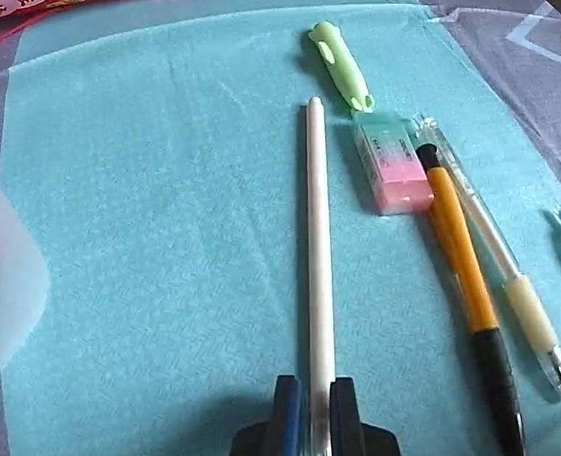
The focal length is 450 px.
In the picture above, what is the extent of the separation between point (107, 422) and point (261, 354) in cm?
5.4

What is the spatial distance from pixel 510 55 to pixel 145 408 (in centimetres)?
28.0

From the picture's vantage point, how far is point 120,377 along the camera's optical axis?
5.10 inches

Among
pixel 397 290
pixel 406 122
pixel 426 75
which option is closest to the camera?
pixel 397 290

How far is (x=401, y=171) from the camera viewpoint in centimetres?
17.0

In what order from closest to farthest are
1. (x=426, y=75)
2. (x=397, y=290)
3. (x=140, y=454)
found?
(x=140, y=454) → (x=397, y=290) → (x=426, y=75)

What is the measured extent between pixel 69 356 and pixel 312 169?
0.369ft

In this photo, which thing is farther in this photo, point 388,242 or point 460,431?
point 388,242

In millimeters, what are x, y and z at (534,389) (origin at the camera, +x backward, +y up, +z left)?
(-134, -56, -90)

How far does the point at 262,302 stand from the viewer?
0.147m

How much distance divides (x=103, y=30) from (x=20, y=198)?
0.385 feet

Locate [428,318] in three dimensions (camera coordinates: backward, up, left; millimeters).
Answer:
(-147, -31, -51)

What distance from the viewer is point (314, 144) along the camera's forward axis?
182 millimetres

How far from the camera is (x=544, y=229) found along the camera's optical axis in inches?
6.84

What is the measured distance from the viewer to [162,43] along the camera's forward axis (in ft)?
0.712

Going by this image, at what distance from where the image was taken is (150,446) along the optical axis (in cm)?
11.9

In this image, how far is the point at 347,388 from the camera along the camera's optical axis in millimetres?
110

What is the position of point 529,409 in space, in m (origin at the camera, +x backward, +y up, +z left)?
(-0.129, -0.062, -0.086)

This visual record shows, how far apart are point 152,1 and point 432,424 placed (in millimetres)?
265

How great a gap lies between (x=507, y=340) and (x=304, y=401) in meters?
0.078

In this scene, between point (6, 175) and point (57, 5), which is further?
point (57, 5)

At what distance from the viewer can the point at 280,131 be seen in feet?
0.621
